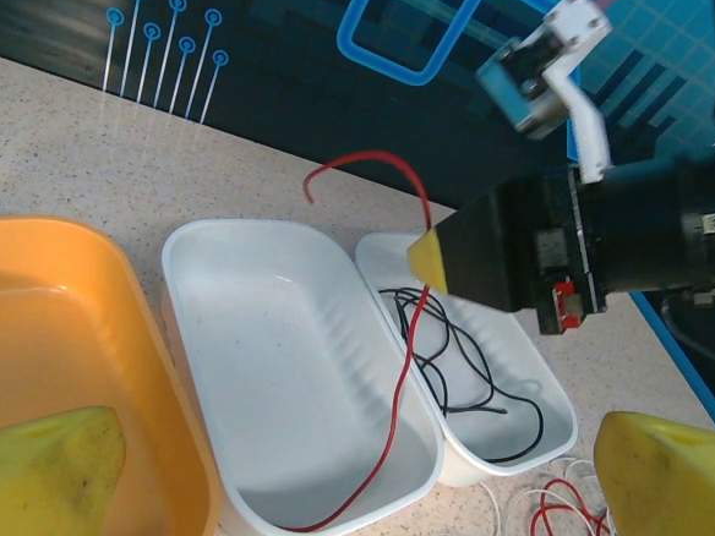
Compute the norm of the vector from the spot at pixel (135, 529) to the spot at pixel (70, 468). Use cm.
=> 24.0 centimeters.
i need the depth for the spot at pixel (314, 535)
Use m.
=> 0.257 meters.
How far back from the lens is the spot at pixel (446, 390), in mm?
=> 437 millimeters.
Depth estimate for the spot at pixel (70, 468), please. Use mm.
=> 78 millimeters.
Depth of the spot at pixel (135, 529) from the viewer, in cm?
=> 27.2 centimeters.
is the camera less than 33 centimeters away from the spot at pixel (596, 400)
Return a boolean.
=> False
